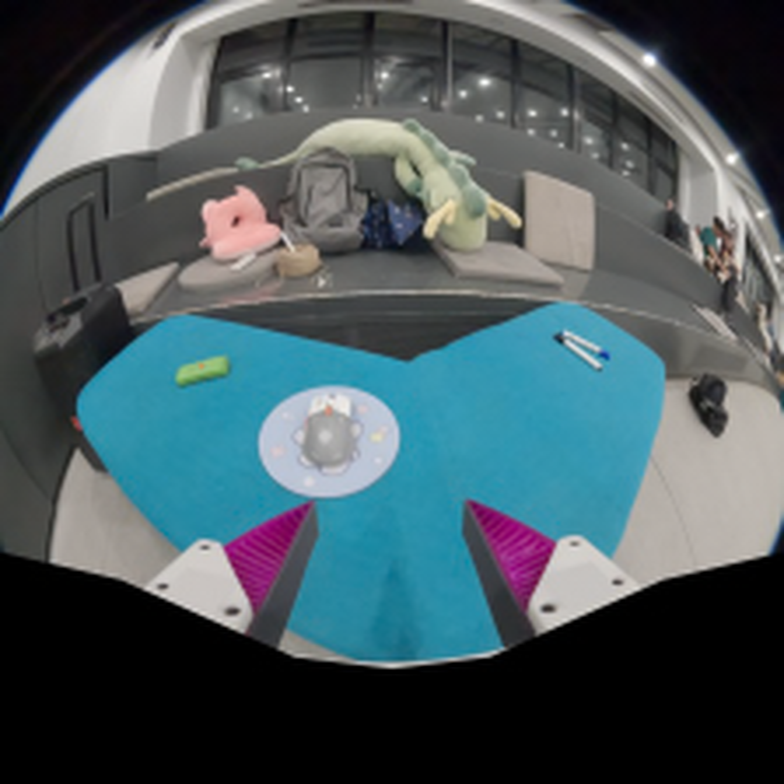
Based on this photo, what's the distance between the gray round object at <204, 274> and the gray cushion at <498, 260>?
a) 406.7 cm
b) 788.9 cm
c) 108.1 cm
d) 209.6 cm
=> c
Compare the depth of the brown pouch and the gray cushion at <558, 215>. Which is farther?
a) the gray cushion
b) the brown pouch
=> a
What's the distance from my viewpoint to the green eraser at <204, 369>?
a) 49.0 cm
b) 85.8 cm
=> a
